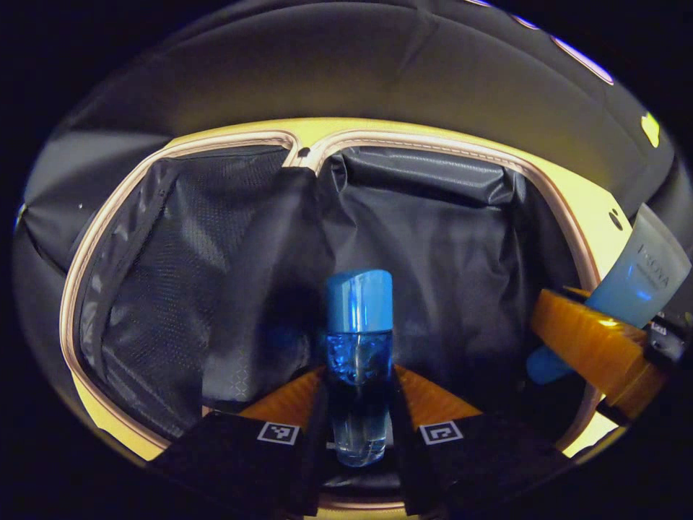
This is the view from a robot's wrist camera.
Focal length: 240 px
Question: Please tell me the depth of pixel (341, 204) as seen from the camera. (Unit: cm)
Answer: 21.8 centimeters.

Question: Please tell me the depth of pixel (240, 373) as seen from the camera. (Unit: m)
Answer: Roughly 0.090 meters from the viewpoint.

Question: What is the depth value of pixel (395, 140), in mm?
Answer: Roughly 187 millimeters from the viewpoint.

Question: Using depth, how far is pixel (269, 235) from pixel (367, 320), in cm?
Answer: Straight line: 7.6 centimeters.

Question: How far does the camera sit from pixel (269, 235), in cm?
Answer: It's about 13.0 centimeters away.

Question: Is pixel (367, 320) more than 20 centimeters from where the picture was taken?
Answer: No

